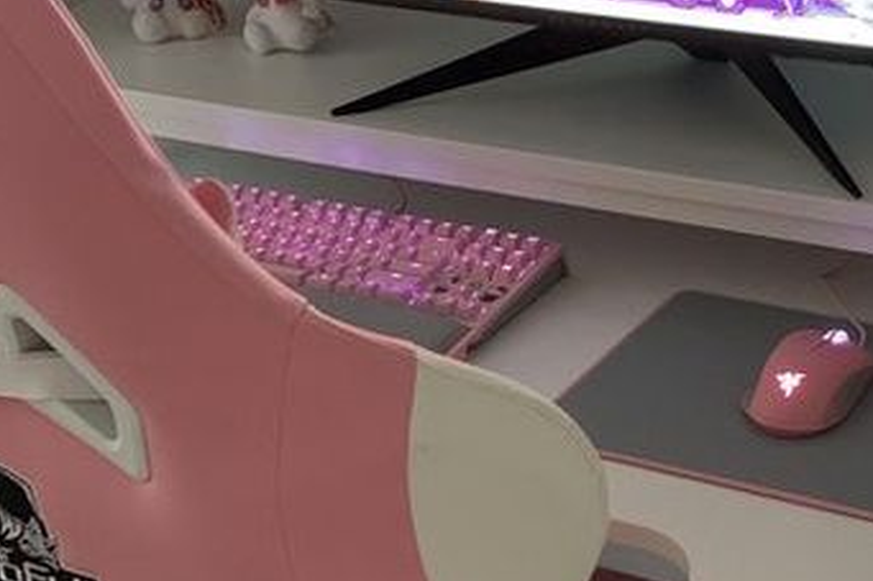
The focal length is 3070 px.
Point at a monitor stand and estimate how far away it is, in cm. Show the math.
Location: (587, 44)
Edges: (336, 106), (797, 95)
Size in pixels = √((797 - 336)² + (106 - 95)²) = 461 px
Physical size ≈ 35.0 cm
Depth = focal length · physical size / size in pixels = 3070 · 35.0 / 461 = 233.1 cm
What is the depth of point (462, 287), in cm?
220.9
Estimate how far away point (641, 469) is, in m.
2.026
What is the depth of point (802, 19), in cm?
217.3
